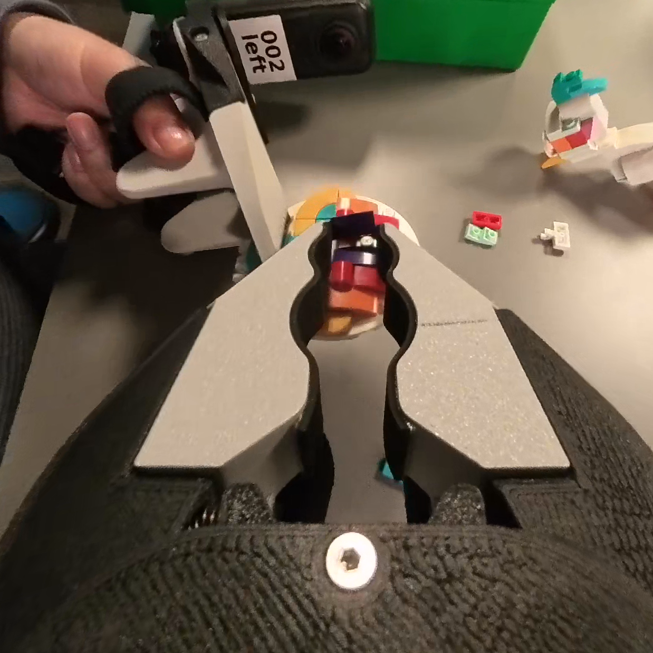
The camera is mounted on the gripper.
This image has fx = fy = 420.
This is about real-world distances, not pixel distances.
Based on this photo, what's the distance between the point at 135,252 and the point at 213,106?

around 105 mm

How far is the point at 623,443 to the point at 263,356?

around 63 mm

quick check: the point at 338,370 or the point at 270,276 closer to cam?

the point at 270,276

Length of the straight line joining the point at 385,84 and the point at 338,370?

around 211 mm

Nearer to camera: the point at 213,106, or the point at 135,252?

the point at 213,106

